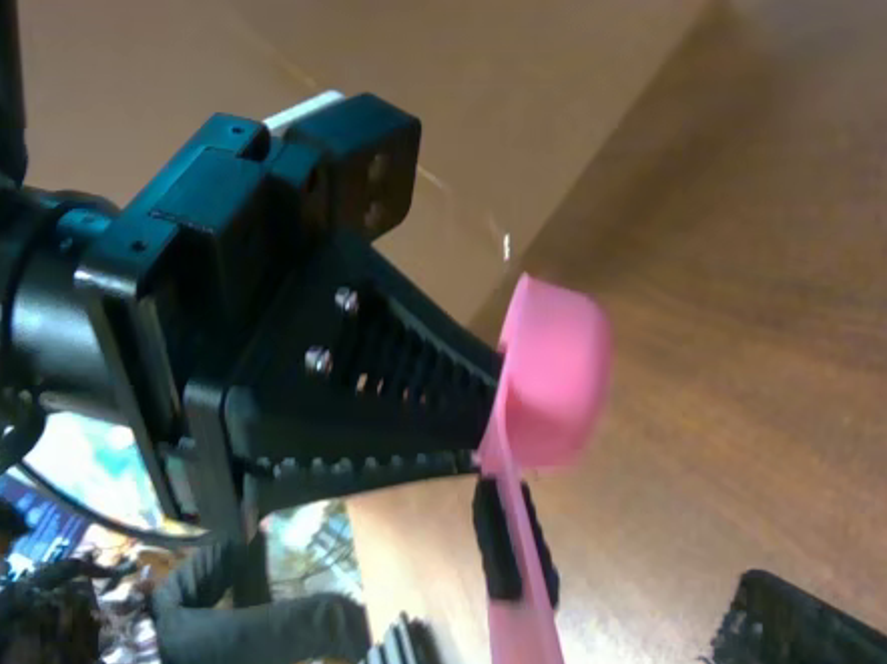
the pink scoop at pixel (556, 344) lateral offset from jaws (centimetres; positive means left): -3.0
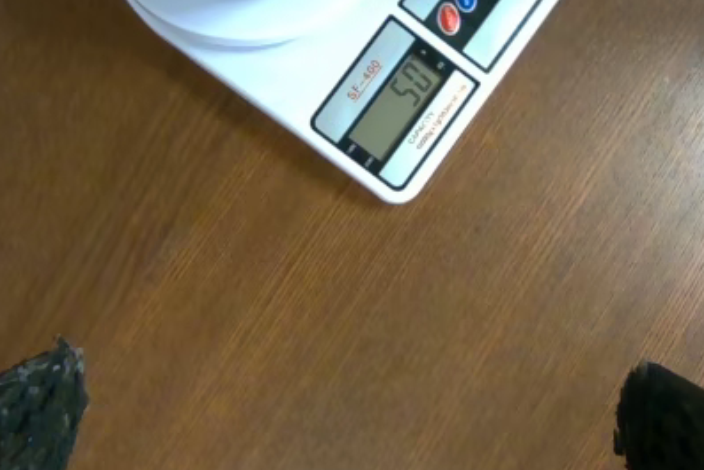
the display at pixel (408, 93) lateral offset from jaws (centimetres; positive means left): -2.3
